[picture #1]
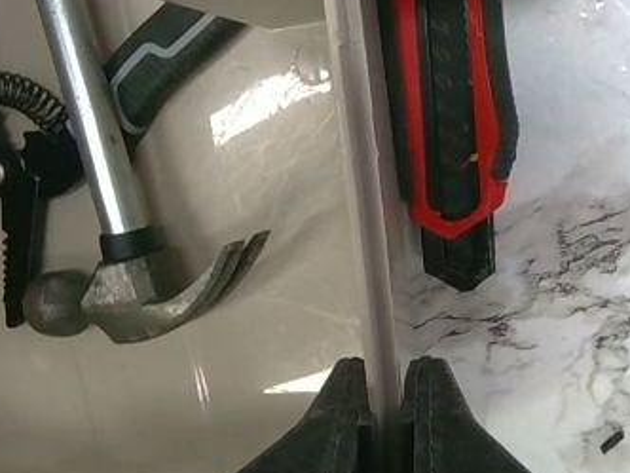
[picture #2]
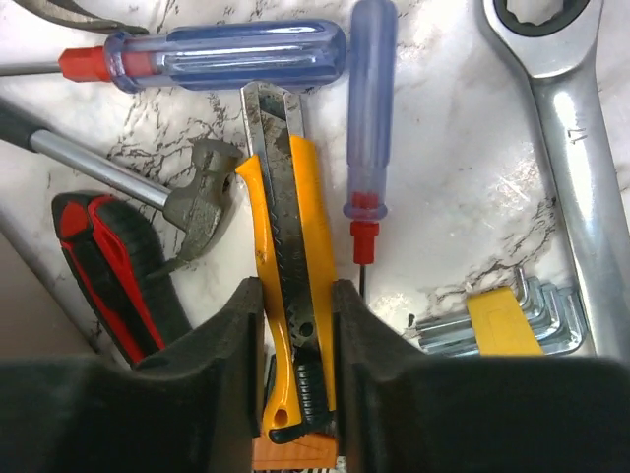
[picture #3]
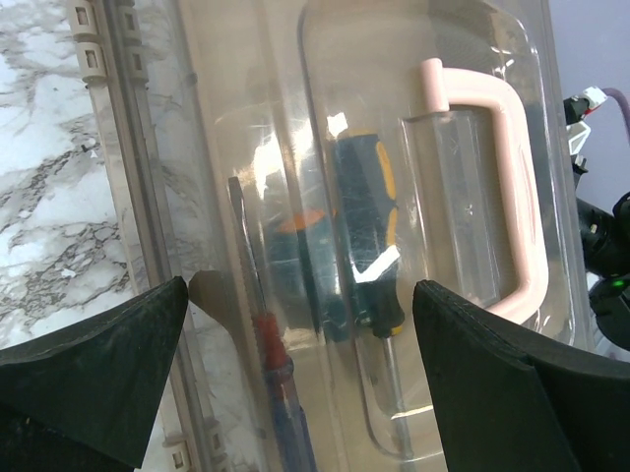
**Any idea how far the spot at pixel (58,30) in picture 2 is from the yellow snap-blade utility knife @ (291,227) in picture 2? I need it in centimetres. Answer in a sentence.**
Taking depth into account, the spot at pixel (58,30) in picture 2 and the yellow snap-blade utility knife @ (291,227) in picture 2 are 12.2 centimetres apart.

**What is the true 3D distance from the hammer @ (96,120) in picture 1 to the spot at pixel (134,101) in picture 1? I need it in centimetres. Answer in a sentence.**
The distance of the hammer @ (96,120) in picture 1 from the spot at pixel (134,101) in picture 1 is about 1.2 centimetres.

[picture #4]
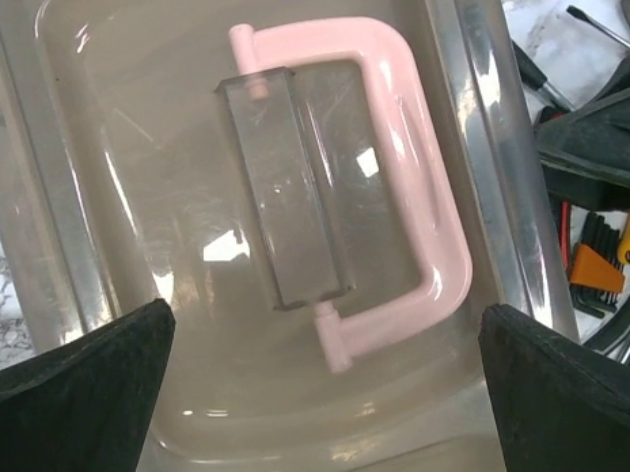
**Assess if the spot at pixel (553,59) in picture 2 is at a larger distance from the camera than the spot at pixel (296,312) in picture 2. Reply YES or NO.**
NO

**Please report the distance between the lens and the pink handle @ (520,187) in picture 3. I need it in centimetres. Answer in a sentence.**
Measured from the camera, the pink handle @ (520,187) in picture 3 is 17.9 centimetres away.

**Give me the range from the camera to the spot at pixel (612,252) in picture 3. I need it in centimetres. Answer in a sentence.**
The estimated depth of the spot at pixel (612,252) in picture 3 from the camera is 34.1 centimetres.

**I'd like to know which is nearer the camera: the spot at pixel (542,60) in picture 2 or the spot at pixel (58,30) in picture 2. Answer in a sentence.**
Between the spot at pixel (542,60) in picture 2 and the spot at pixel (58,30) in picture 2, the one more in the foreground is the spot at pixel (542,60) in picture 2.

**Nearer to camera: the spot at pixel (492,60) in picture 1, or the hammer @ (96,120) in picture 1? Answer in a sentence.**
Looking at the spot at pixel (492,60) in picture 1 and the hammer @ (96,120) in picture 1, the camera sits closer to the spot at pixel (492,60) in picture 1.

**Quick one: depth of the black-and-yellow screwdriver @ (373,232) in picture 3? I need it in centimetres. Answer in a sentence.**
From where the picture was taken, the black-and-yellow screwdriver @ (373,232) in picture 3 is about 15.4 centimetres away.

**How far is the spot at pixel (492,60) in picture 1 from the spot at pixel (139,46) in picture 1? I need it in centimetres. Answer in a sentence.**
From the spot at pixel (492,60) in picture 1 to the spot at pixel (139,46) in picture 1 it is 9.7 centimetres.

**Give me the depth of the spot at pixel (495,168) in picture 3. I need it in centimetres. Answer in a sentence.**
From where the picture was taken, the spot at pixel (495,168) in picture 3 is about 18.0 centimetres away.

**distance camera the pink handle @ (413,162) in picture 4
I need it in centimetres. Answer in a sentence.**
The camera is separated from the pink handle @ (413,162) in picture 4 by 18.5 centimetres.

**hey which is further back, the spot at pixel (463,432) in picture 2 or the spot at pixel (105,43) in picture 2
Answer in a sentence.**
For the spot at pixel (463,432) in picture 2 versus the spot at pixel (105,43) in picture 2, the deeper object is the spot at pixel (105,43) in picture 2.

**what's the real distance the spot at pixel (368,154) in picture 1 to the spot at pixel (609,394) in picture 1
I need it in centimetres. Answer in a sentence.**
In the real scene, the spot at pixel (368,154) in picture 1 and the spot at pixel (609,394) in picture 1 are separated by 13.9 centimetres, point to point.

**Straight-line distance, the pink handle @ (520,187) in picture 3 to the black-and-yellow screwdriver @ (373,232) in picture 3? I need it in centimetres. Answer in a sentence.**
In the real scene, the pink handle @ (520,187) in picture 3 and the black-and-yellow screwdriver @ (373,232) in picture 3 are separated by 8.0 centimetres, point to point.

